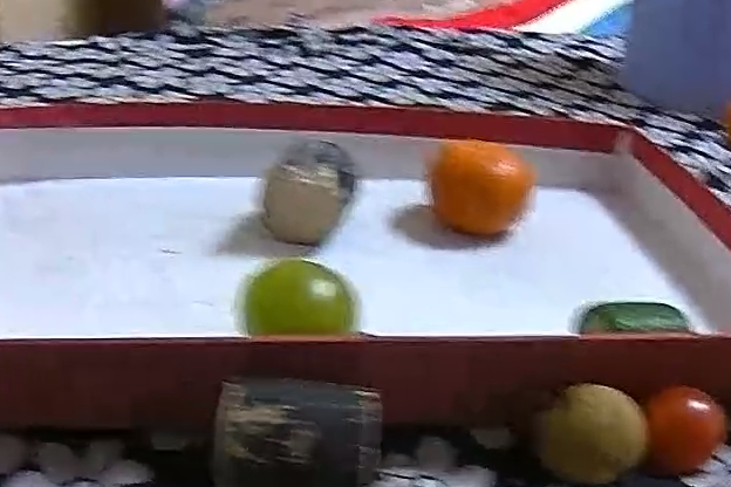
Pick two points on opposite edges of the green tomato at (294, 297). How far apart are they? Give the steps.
Physical span ~ 3.3 cm
Edges: (241, 297), (354, 297)
Span in the image = 354 - 241 = 113 px
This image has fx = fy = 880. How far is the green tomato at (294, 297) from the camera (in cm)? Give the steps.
Distance = focal length * physical span / span in the image = 880 * 3.3 / 113 = 25.7 cm
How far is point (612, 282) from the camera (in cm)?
32.6
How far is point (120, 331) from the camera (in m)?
0.281
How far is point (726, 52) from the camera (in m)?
0.549
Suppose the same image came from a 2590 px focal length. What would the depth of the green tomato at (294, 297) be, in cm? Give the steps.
Distance = focal length * physical span / span in the image = 2590 * 3.3 / 113 = 75.6 cm
